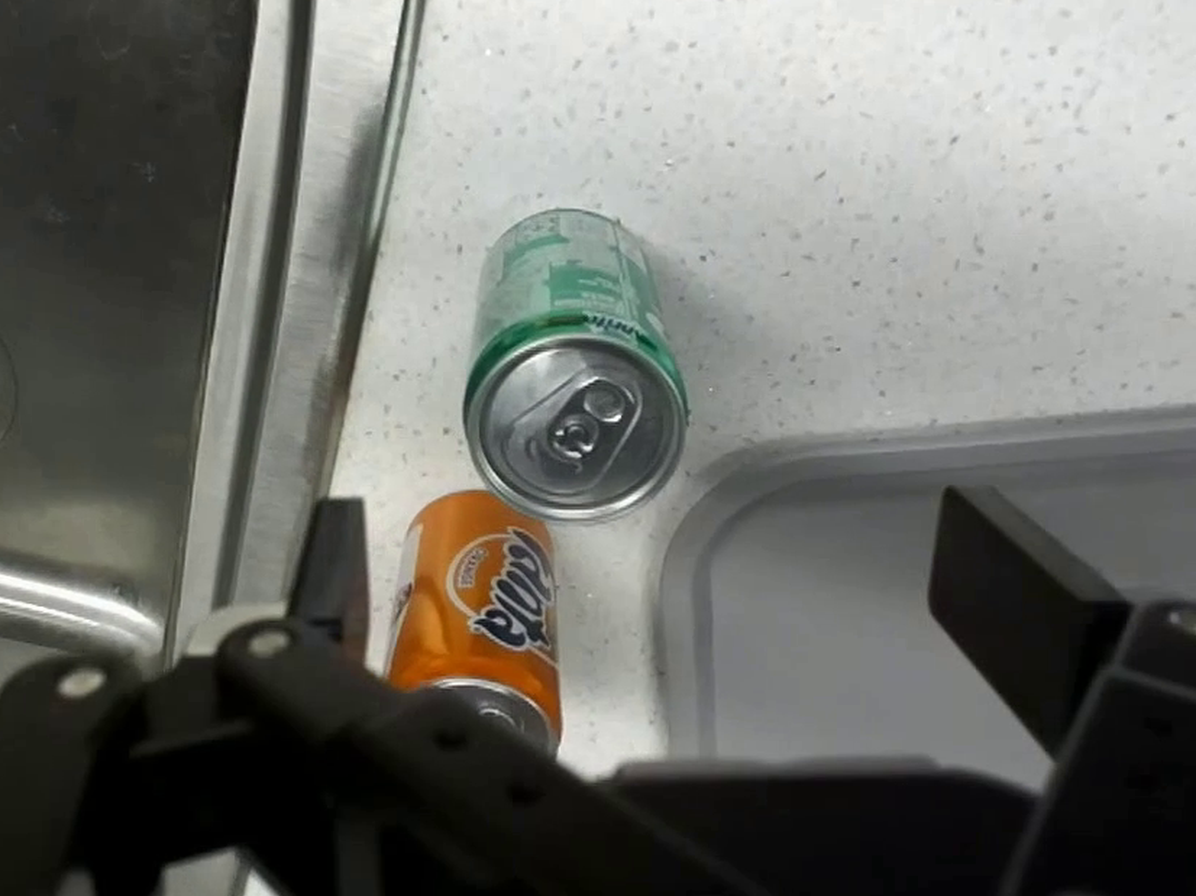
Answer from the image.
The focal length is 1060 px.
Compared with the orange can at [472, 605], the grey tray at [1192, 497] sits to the right in the photo.
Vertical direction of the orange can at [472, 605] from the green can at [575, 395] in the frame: down
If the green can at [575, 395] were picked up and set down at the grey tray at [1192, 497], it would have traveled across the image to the right.
